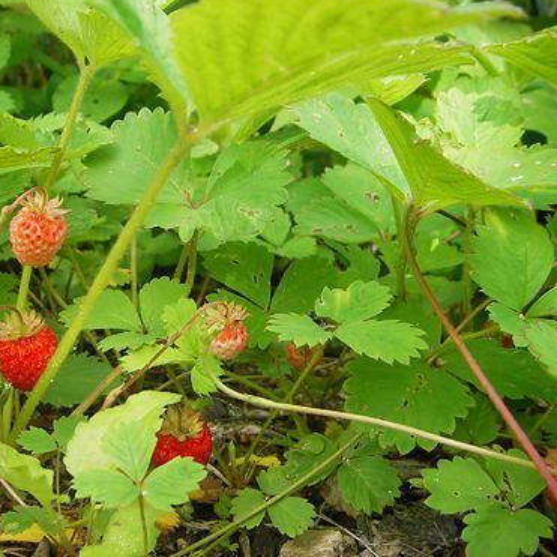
Input: How much is the width of the pale unripe strawberry at x=38, y=230 (centimetres)? Round it.
Output: 1 centimetre.
